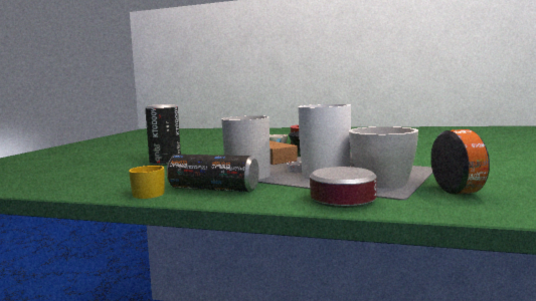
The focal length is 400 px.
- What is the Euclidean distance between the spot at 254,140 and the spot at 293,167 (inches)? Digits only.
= 3.6
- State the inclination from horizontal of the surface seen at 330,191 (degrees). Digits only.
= 90
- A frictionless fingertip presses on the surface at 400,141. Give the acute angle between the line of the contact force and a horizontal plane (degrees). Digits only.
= 4
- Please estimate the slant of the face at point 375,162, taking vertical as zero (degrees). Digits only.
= 11
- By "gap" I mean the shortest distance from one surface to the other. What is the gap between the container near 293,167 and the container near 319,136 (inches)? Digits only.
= 0.3
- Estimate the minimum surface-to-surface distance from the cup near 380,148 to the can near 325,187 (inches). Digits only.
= 0.9
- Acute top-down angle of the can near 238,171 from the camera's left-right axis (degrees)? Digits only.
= 18
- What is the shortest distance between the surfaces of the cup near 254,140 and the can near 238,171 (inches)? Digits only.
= 0.9
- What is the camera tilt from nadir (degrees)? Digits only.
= 81
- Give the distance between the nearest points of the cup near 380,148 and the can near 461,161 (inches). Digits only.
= 0.8
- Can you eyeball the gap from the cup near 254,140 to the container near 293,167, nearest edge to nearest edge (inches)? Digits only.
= 1.2
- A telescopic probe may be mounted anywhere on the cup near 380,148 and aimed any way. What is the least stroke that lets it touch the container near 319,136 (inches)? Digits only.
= 0.2
